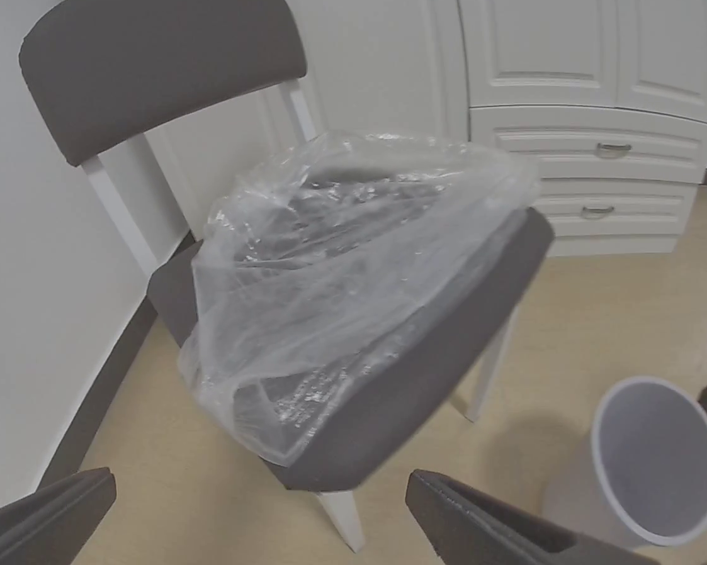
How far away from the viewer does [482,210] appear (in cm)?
29.9

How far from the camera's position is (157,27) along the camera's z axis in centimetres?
29.2

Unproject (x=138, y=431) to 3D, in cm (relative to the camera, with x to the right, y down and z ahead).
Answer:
(-52.1, 37.5, 64.1)

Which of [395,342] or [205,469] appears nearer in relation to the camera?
[395,342]

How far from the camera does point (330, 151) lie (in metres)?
0.385

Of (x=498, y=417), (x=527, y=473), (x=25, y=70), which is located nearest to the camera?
(x=25, y=70)

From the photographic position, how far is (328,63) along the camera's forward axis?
2.132 feet

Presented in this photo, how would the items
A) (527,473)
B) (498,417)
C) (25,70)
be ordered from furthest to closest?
(498,417)
(527,473)
(25,70)

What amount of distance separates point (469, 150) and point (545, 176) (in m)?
0.575

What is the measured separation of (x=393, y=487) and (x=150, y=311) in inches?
35.51

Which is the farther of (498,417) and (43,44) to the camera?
(498,417)

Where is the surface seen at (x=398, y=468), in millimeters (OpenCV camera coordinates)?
(100, 341, 566)

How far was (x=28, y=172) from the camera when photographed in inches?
20.08

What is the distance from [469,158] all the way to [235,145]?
0.607 m

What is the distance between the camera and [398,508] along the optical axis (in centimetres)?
50.9

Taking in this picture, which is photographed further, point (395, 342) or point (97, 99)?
point (97, 99)

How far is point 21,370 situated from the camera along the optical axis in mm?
451

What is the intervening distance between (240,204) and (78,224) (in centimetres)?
69.2

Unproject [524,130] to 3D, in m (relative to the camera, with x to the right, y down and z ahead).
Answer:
(0.417, -0.355, 0.736)

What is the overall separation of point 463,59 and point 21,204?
104.3 cm

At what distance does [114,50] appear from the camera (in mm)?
265

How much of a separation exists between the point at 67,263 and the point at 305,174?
2.317 feet

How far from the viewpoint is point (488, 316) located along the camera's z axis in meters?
0.266
